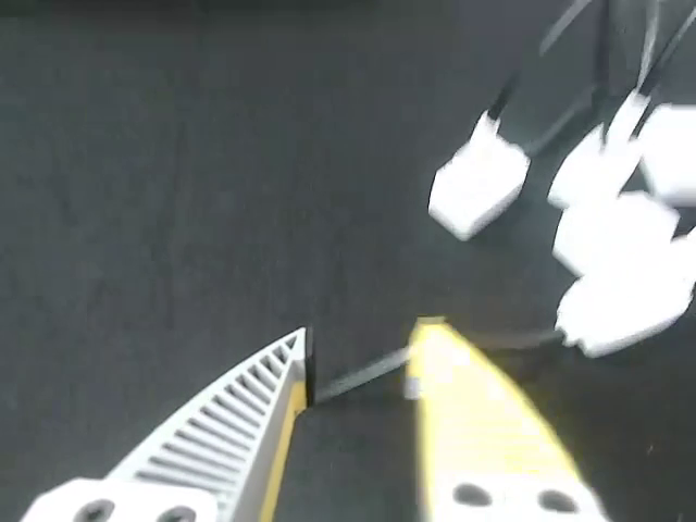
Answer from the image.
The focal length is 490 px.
> Which is the closer of the two, pixel (37,168) or pixel (694,334)?
pixel (694,334)
> Does pixel (469,78) appear deeper in the image than pixel (493,309)? Reply YES or NO.
YES
> Report the depth value at pixel (120,321). No need to be exact. Say it as you would aloud.
twenty-four centimetres
> please estimate depth for pixel (576,350)
No need to be exact. Say it as you would aloud.
twenty-three centimetres
> Tell me the distance from the viewpoint to pixel (536,295). No need to be exact. Say it as you would aloud.
twenty-five centimetres
> how far between pixel (694,334) and pixel (493,309)
No need to be exact. Say it as you would aloud.
ten centimetres
